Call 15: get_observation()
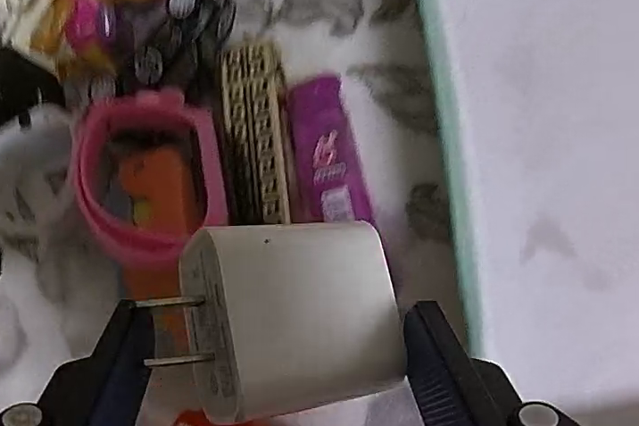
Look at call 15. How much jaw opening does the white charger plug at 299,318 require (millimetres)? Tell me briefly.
About 46 millimeters across.
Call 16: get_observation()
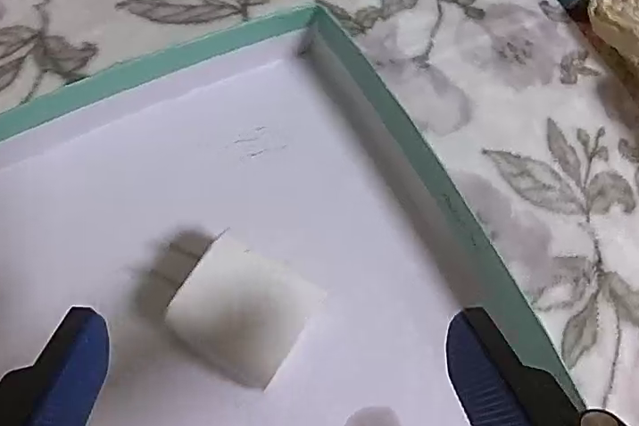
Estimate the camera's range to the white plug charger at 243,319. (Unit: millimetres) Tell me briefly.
About 173 millimeters.
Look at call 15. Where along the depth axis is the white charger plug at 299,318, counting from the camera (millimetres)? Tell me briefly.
Around 108 millimeters.
